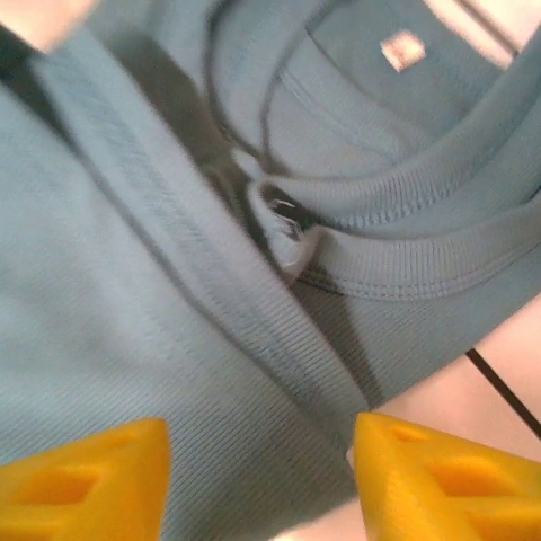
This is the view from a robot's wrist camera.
Is the gripper's right side, from the camera's view, the side facing the stitched neckline?
yes
Moving sideways, through which edge could the stitched neckline leave the frame only after the longer trip: right or left?
left
